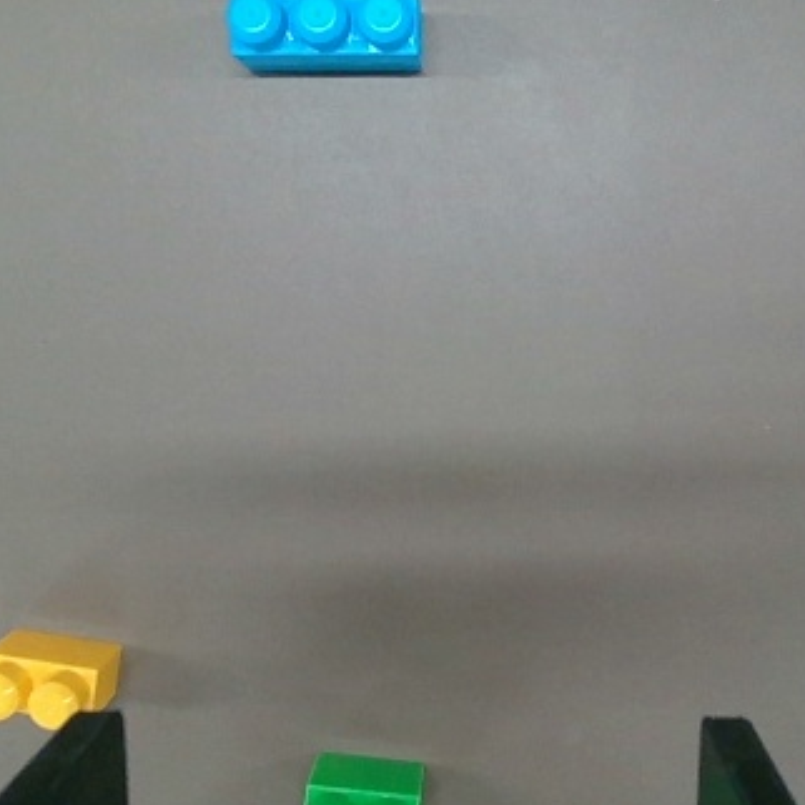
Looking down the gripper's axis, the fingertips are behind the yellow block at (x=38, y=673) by 0.34 meters.
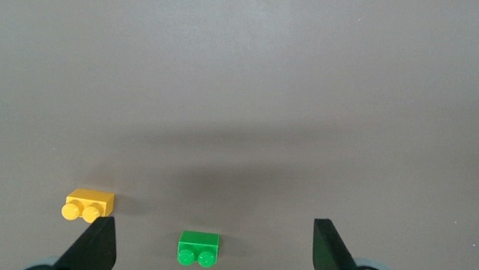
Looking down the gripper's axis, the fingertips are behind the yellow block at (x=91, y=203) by 0.34 meters.
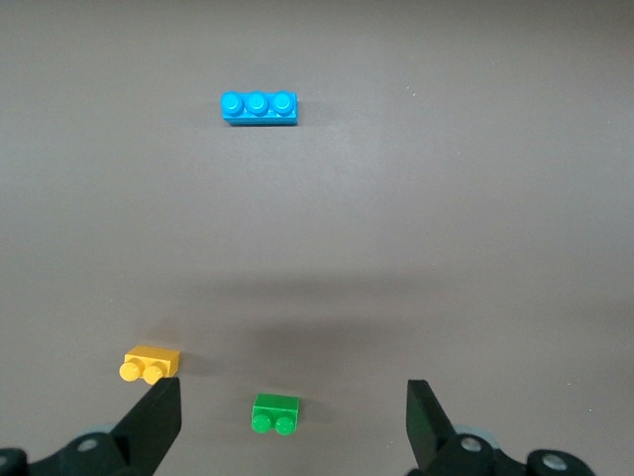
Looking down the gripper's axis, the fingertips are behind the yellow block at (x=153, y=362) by 0.35 meters.
